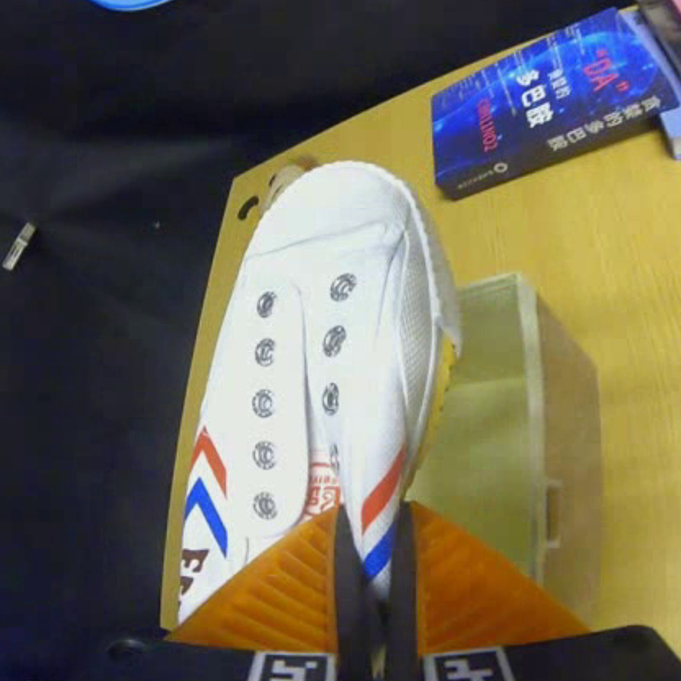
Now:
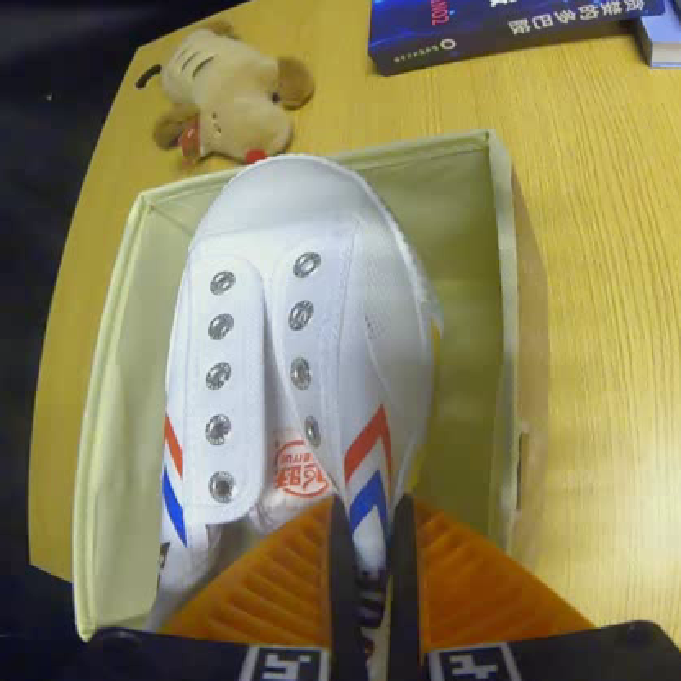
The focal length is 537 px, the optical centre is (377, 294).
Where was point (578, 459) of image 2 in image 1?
[631, 518]
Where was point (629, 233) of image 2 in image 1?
[667, 318]
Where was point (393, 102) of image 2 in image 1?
[461, 224]
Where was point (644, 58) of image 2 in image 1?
[669, 152]
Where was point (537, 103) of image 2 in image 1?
[581, 212]
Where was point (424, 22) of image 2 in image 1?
[478, 148]
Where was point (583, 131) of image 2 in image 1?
[623, 231]
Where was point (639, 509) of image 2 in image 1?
out of view
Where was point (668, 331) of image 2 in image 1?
out of view
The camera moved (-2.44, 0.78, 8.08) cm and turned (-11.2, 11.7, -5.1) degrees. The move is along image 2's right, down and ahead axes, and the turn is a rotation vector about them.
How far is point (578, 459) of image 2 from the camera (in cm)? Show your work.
In image 1: (631, 518)
Lens distortion: too large to triangulate
Depth: about 29.3 cm
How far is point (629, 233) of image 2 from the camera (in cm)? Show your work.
In image 1: (667, 318)
Lens distortion: too large to triangulate
Depth: about 33.8 cm
